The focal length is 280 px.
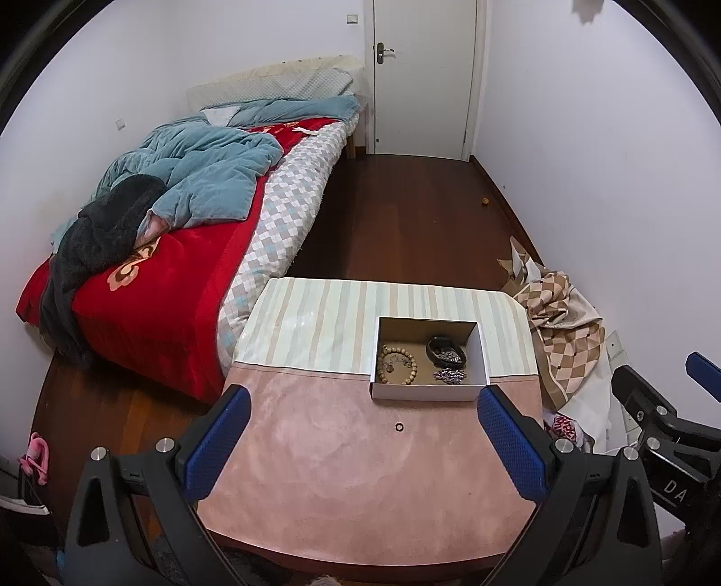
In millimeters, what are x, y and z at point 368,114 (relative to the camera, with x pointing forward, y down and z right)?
(1917, -1601, 47)

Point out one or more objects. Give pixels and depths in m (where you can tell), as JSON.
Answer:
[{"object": "bed", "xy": [180, 235], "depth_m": 0.668}, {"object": "silvery chain", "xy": [449, 375]}, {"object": "open cardboard box", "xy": [428, 392], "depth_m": 0.405}, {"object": "table", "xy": [316, 473], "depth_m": 0.362}, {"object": "small ring", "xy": [399, 426]}, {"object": "wooden bead bracelet", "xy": [398, 363]}]

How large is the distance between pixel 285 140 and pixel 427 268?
3.102 ft

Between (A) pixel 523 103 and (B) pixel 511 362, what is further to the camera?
(A) pixel 523 103

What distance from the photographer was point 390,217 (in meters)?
1.55

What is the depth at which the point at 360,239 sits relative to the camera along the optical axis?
1418 mm

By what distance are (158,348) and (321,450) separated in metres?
0.47

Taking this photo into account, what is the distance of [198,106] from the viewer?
163.5 cm

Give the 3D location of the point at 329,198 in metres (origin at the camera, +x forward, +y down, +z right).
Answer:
(1.697, -0.698, -0.219)

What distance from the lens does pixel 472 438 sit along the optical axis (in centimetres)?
39.0

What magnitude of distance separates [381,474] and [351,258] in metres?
1.08

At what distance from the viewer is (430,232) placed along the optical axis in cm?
146.1

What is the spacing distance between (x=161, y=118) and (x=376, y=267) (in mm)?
2369

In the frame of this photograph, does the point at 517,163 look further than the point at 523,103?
Yes

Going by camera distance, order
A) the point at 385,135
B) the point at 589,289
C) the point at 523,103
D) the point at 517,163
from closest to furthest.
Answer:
1. the point at 589,289
2. the point at 523,103
3. the point at 517,163
4. the point at 385,135

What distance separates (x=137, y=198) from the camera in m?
0.67

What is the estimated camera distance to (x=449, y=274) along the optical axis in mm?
1257

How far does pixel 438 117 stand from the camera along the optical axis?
187.4 cm
